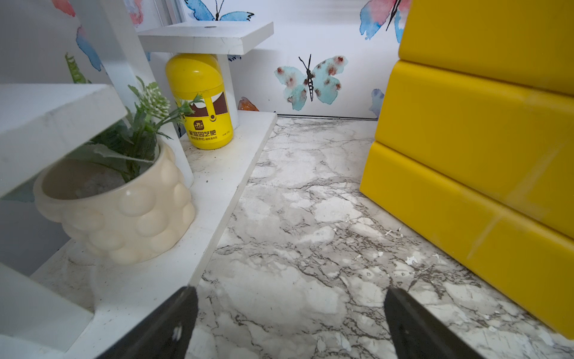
camera range to the point at (279, 71):
44.3 cm
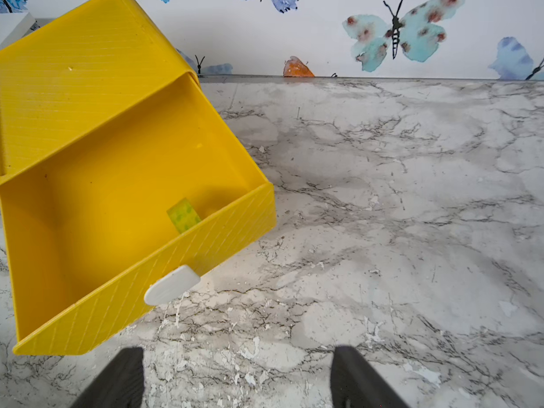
camera range to the point at (333, 391):
10.0 cm
